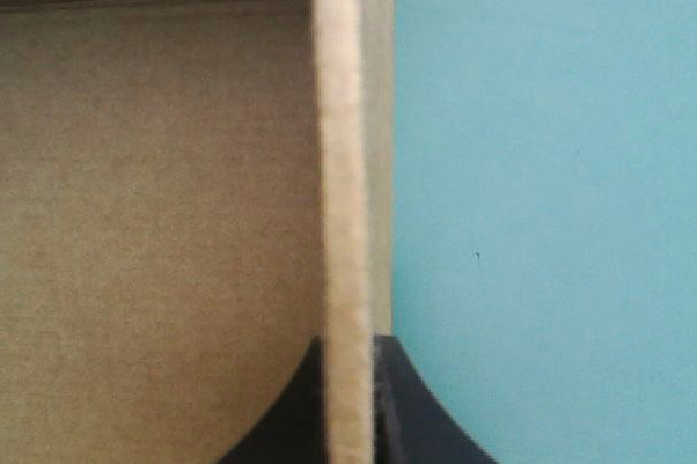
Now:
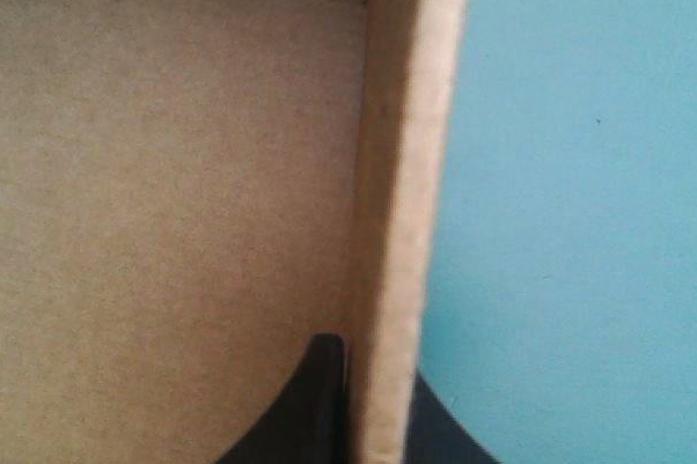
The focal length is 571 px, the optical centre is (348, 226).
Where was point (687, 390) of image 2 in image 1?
[555, 452]
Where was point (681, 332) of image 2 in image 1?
[548, 407]
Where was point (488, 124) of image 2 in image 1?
[406, 259]
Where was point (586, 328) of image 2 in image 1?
[479, 404]
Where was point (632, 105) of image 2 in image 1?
[503, 246]
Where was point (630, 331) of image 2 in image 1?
[511, 407]
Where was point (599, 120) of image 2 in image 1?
[481, 257]
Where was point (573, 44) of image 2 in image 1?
[461, 207]
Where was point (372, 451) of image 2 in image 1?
moved
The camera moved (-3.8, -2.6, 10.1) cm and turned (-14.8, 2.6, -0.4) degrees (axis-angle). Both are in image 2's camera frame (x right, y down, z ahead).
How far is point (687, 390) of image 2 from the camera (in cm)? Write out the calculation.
Match in image 1: (555, 452)
Lens distortion: small
Corrected for the turn = (555, 452) rotated by (14.8, -2.6, 0.4) degrees = (513, 293)
Disparity in x = 513 - 687 = -174 px
Pixels from centre = 513 - 348 = 165 px
Depth = (focal length * move right - pixels from centre * move ahead) / disparity = (571 * (-3.8) - 165 * 10.1) / (-174) = (-2169.8 - 1666.5) / (-174) = -3836.3 / (-174) = 22.0 cm
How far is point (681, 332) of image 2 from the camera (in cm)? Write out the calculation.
Match in image 1: (548, 407)
Lens distortion: small
Corrected for the turn = (548, 407) rotated by (14.8, -2.6, 0.4) degrees = (510, 254)
Disparity in x = 510 - 681 = -171 px
Pixels from centre = 510 - 348 = 162 px
Depth = (focal length * move right - pixels from centre * move ahead) / disparity = (571 * (-3.8) - 162 * 10.1) / (-171) = (-2169.8 - 1636.2) / (-171) = -3806 / (-171) = 22.3 cm
